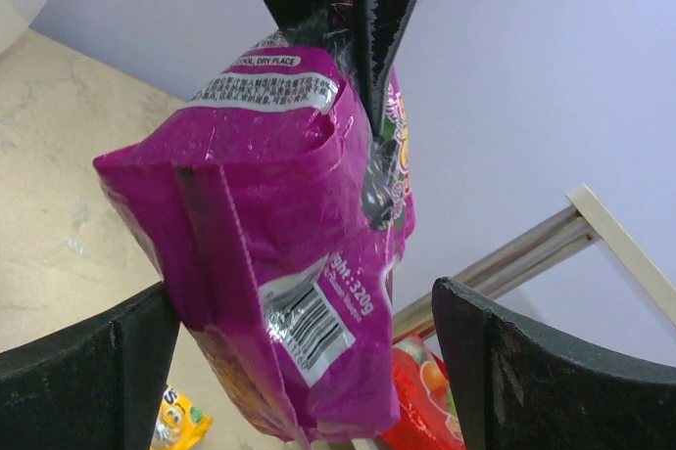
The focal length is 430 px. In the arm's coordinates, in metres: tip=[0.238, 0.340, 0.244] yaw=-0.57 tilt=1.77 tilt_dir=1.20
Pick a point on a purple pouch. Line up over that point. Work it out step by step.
Purple pouch: pixel (261, 196)
Going straight down, the gripper lands at: (306, 285)
Gap right in the picture ≈ -0.041 m
Gap up in the picture ≈ -0.025 m (measured parallel to the ground, though from here the point appears above the landing spot)
Picture right, in the arm's axes = (cos(yaw), sin(yaw)) = (cos(-0.57), sin(-0.57)) = (0.842, -0.540)
Picture up, in the arm's axes = (-sin(yaw), cos(yaw)) = (0.540, 0.842)
Move = gap right × picture right + gap up × picture up = -0.041 × (0.842, -0.540) + (-0.025) × (0.540, 0.842) = (-0.048, 0.001) m
New position = tip + move = (0.238, 0.340) + (-0.048, 0.001) = (0.190, 0.341) m
Distance to move = √((-0.048)² + 0.001²) = 0.048 m
Lined up to begin with (within 0.02 m)? 0.048 ≥ 0.02, so no
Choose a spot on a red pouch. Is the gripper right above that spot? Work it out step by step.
Red pouch: pixel (425, 440)
Going straight down, the gripper lands at: (306, 285)
Gap right in the picture ≈ 0.262 m
Gap up in the picture ≈ 0.095 m (measured parallel to the ground, though from here the point appears below the landing spot)
Picture right, in the arm's axes = (cos(yaw), sin(yaw)) = (cos(-0.57), sin(-0.57)) = (0.842, -0.540)
Picture up, in the arm's axes = (-sin(yaw), cos(yaw)) = (0.540, 0.842)
Move = gap right × picture right + gap up × picture up = 0.262 × (0.842, -0.540) + 0.095 × (0.540, 0.842) = (0.272, -0.061) m
New position = tip + move = (0.238, 0.340) + (0.272, -0.061) = (0.510, 0.279) m
Distance to move = √(0.272² + (-0.061)²) = 0.279 m
Lined up (within 0.02 m)? 0.279 ≥ 0.02, so no
